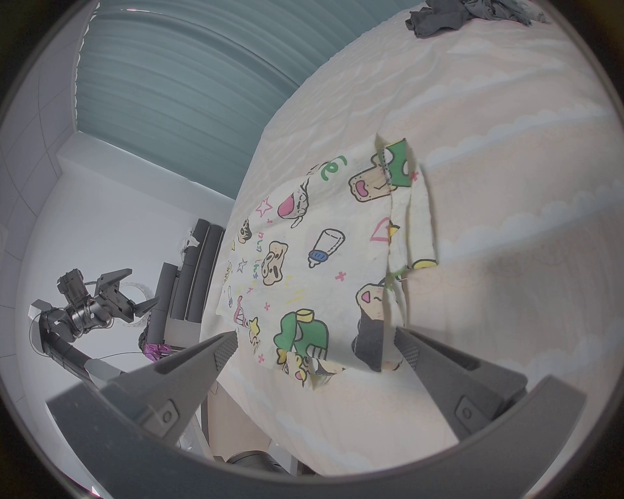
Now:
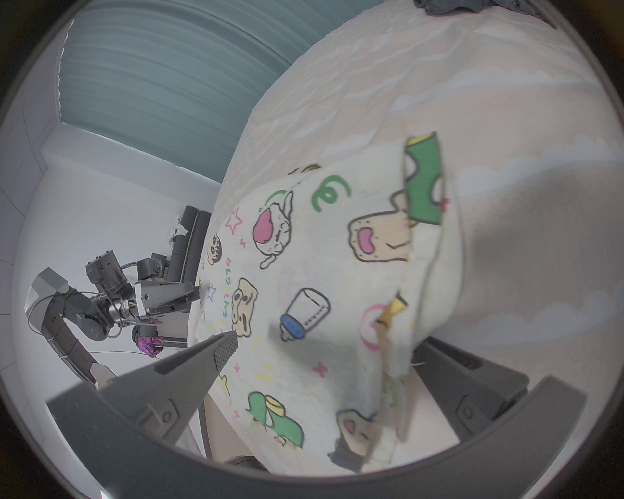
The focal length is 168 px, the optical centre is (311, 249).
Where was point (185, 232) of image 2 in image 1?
[197, 244]
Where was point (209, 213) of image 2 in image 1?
[220, 227]
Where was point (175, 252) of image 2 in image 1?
[186, 263]
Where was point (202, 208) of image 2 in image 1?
[213, 222]
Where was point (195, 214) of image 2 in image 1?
[207, 227]
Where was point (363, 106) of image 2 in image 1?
[364, 121]
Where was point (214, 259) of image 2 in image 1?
[245, 238]
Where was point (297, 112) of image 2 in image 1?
[311, 128]
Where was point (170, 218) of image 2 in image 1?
[182, 230]
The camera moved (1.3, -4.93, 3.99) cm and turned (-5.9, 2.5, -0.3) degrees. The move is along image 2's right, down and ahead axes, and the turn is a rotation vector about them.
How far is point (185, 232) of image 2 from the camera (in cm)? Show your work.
In image 1: (197, 244)
Lens distortion: too large to triangulate
Depth by eye ≈ 162.6 cm
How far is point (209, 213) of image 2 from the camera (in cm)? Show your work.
In image 1: (220, 227)
Lens distortion: too large to triangulate
Depth by eye ≈ 188.1 cm
